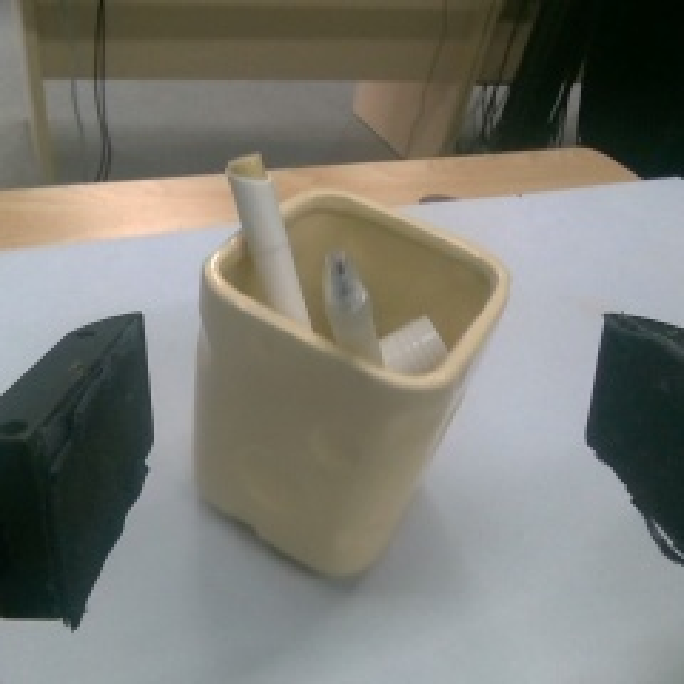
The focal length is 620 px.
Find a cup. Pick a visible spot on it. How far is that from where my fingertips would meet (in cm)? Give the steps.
Where the fingertips would meet: at (362, 353), depth ≈ 11.2 cm
Cup: at (317, 423), depth ≈ 17.8 cm
Forward = object depth - fingertip depth = 17.8 - 11.2 = 6.6 cm
Right of the fingertips ≈ -0.7 cm
Down from the fingertips ≈ 2.1 cm
Total distance = √(forward² + right² + down²) = √(6.6² + (-0.7)² + 2.1²) = 7.0 cm
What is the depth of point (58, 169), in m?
1.570
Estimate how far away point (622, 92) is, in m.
1.254
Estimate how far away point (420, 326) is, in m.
0.222
